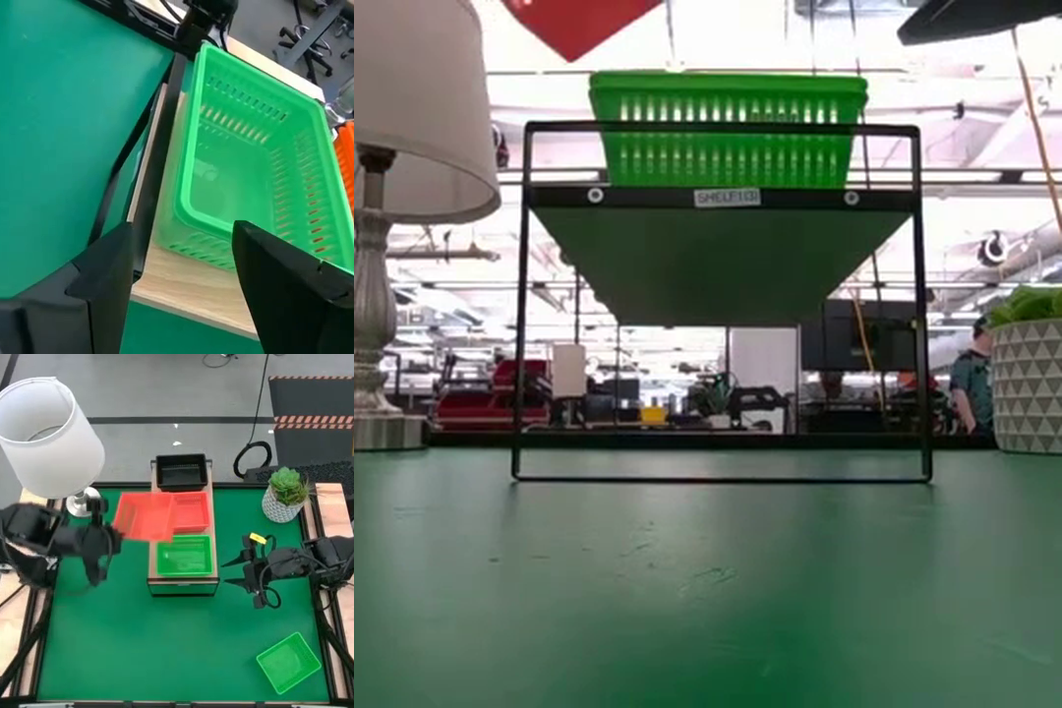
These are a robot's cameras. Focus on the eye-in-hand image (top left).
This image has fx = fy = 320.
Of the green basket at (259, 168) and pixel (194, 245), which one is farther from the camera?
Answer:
The green basket at (259, 168)
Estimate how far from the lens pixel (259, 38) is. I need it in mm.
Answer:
About 3038 millimetres
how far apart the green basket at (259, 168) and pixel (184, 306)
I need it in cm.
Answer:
About 14.1 centimetres
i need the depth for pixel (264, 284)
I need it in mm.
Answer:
About 84 millimetres
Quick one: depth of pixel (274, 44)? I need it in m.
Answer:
About 3.125 metres
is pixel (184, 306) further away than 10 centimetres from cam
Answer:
Yes
